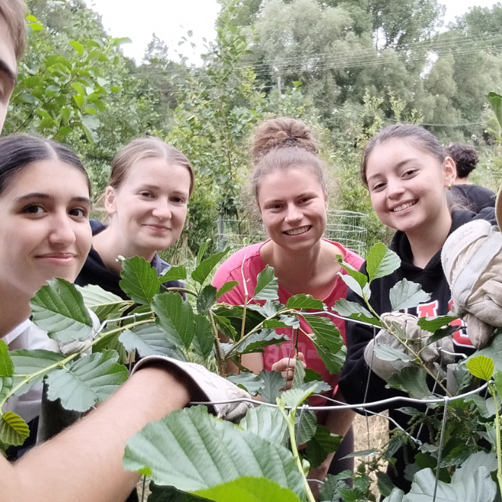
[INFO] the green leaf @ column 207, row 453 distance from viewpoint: 433 mm
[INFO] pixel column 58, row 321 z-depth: 613 mm
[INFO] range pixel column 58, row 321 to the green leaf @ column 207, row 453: 265 mm
